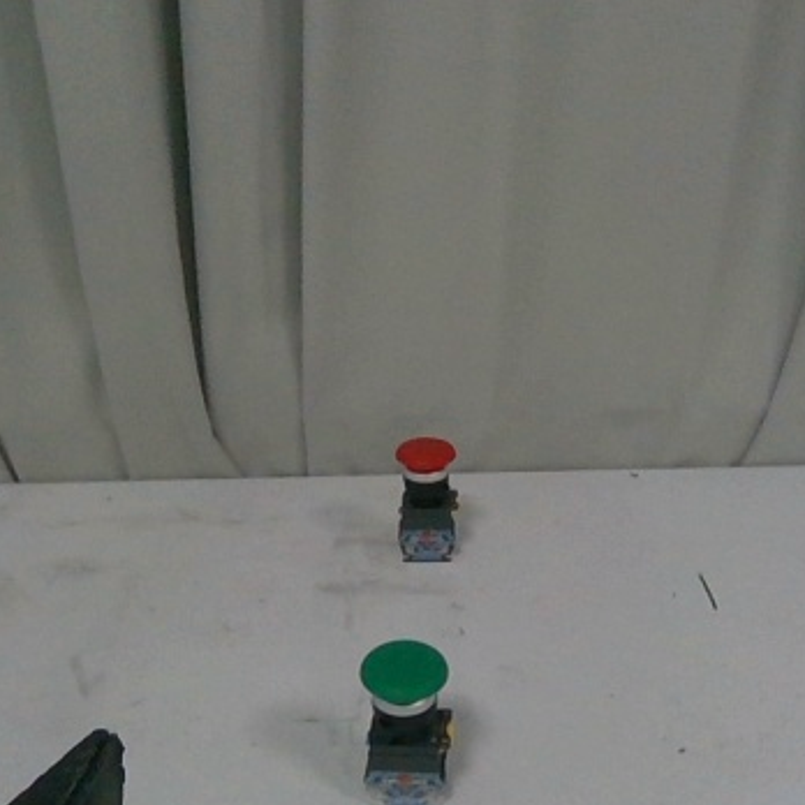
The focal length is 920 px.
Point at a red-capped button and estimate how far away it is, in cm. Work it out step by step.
Position in the image: (422, 456)
Opposite edges: (396, 455), (454, 455)
Span in pixels = 454 − 396 = 58 px
Actual span ≈ 3.6 cm
Distance from the camera = focal length × actual span ÷ span in pixels = 920 × 3.6 ÷ 58 = 57.1 cm
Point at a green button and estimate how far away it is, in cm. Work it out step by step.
Position in the image: (401, 671)
Opposite edges: (362, 673), (447, 673)
Span in pixels = 447 − 362 = 85 px
Actual span ≈ 3.7 cm
Distance from the camera = focal length × actual span ÷ span in pixels = 920 × 3.7 ÷ 85 = 40.0 cm
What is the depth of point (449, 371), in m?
0.645
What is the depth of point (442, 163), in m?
0.560
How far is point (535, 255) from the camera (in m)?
0.594
